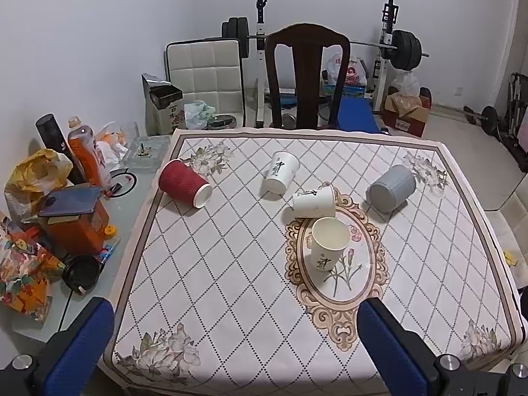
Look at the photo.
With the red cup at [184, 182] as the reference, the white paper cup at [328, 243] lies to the right in the picture.
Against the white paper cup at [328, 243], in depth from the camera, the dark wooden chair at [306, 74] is farther.
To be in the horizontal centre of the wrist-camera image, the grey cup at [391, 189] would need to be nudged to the left.
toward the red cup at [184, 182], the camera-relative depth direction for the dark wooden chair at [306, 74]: closer
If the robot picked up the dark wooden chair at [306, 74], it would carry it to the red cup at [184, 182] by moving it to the left in the frame.
